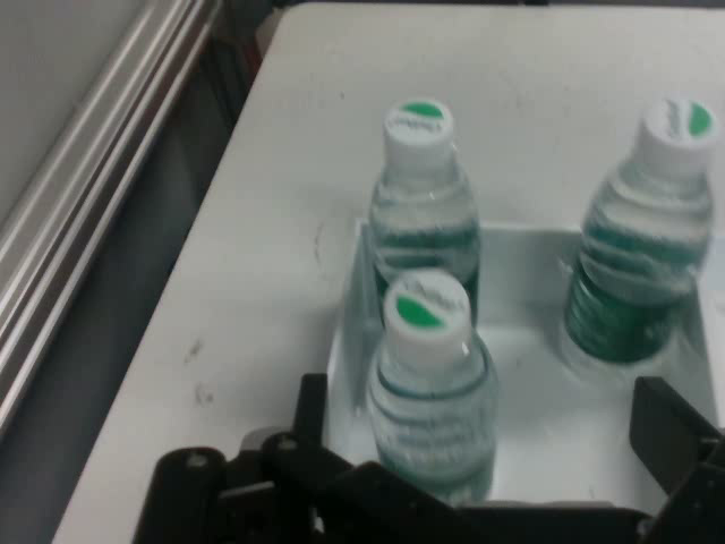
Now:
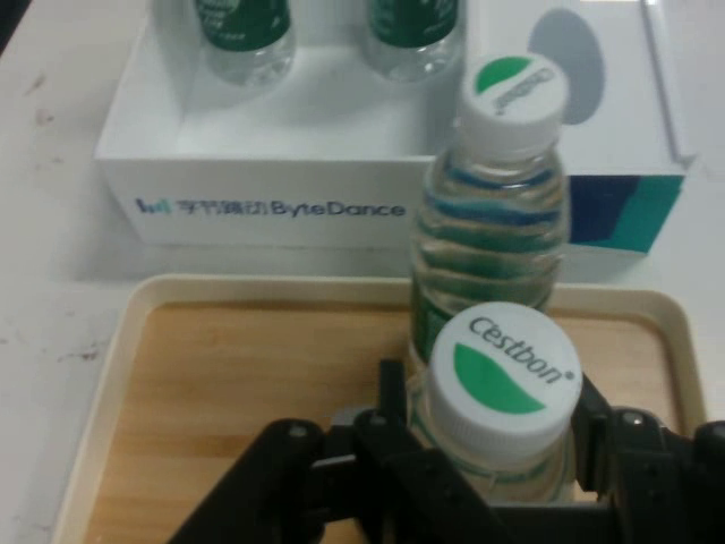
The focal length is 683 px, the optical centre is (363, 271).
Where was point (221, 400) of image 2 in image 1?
out of view
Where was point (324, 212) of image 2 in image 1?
out of view
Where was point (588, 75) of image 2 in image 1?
out of view
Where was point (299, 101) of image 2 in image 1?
hidden
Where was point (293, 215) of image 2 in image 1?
out of view
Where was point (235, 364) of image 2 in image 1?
out of view
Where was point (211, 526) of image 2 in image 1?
on the gripper
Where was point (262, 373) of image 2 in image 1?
out of view
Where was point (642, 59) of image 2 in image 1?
out of view
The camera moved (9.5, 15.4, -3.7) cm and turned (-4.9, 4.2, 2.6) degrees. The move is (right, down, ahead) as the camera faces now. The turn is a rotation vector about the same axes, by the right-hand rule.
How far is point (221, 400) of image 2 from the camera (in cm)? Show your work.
Same point in image 1: out of view, so can't triangulate
Depth ≈ 36.0 cm
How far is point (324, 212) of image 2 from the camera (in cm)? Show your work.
Same point in image 1: out of view, so can't triangulate
Depth ≈ 38.1 cm
